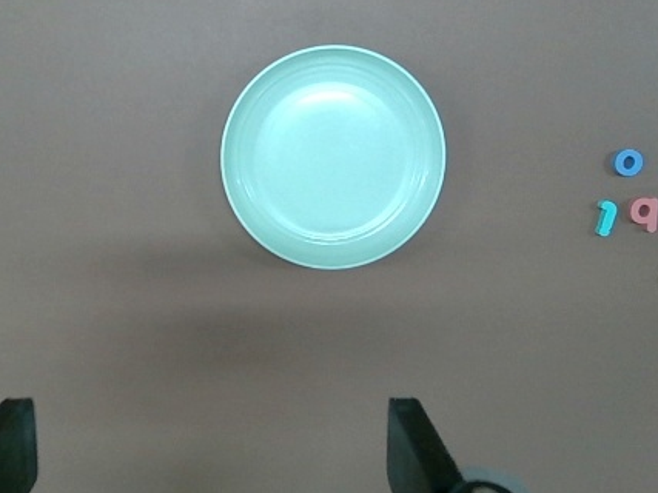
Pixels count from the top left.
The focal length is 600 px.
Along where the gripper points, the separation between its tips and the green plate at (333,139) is 15.0 inches.
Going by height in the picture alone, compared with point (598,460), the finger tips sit higher.
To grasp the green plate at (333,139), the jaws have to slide right.
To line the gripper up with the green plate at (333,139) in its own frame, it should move 3.3 inches right and 2.8 inches up.
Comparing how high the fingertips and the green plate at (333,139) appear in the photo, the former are lower.
